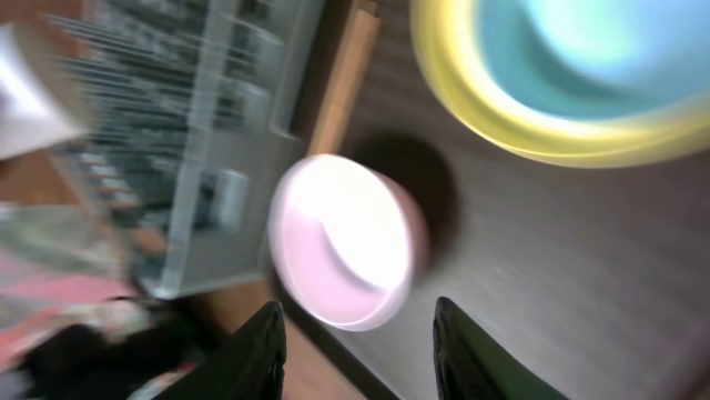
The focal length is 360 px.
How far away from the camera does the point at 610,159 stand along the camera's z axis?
18.9cm

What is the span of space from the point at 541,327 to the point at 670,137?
0.400 feet

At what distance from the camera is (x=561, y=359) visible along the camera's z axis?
0.688ft

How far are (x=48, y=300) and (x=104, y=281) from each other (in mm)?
113

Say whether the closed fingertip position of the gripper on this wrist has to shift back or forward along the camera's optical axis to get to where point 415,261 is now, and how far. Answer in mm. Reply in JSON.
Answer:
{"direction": "forward", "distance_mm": 146}

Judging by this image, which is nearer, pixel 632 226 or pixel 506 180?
pixel 632 226

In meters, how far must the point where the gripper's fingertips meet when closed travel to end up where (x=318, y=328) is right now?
0.254

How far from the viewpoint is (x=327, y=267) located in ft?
0.992

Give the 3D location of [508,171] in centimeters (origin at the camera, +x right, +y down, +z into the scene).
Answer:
(9.7, -1.6, 22.1)

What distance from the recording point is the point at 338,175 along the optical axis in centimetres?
25.8

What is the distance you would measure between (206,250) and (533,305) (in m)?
0.254

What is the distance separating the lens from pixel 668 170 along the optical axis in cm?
17.5

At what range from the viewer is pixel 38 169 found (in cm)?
74.6

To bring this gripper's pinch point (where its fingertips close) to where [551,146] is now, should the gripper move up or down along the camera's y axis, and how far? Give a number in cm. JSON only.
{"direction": "up", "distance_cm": 6.3}

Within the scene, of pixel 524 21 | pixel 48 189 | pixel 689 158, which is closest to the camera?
pixel 689 158

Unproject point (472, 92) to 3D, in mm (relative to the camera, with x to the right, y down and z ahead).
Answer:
(74, -65, 222)

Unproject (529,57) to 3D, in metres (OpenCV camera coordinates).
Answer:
(0.101, -0.080, 0.203)

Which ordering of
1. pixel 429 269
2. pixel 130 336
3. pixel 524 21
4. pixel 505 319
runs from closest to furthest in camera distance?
pixel 524 21
pixel 505 319
pixel 429 269
pixel 130 336

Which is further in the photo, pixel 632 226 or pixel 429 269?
pixel 429 269

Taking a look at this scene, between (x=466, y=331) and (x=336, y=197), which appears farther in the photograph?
(x=336, y=197)

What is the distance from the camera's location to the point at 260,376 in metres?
0.079

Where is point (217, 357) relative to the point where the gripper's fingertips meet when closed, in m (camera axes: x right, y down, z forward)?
(-0.025, -0.005, -0.027)

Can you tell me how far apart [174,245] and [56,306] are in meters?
0.817

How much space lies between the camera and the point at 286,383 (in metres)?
0.370

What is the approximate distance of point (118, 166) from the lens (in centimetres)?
46.6

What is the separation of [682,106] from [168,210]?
0.459 m

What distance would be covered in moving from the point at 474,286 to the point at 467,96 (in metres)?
0.123
